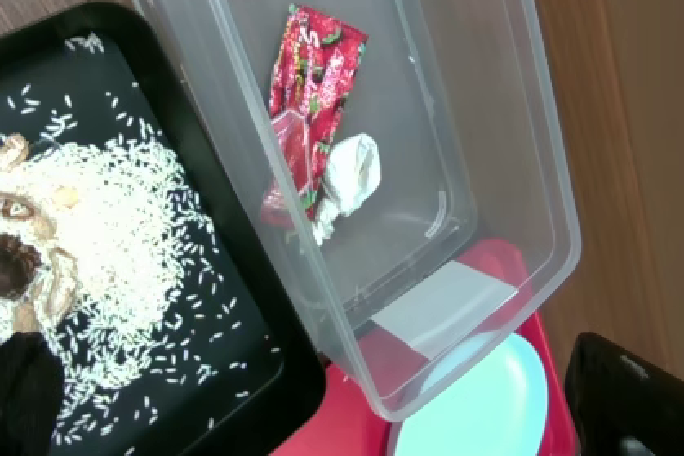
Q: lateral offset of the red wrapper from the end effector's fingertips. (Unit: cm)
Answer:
right by 0.5 cm
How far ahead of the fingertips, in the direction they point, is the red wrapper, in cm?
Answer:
26.4 cm
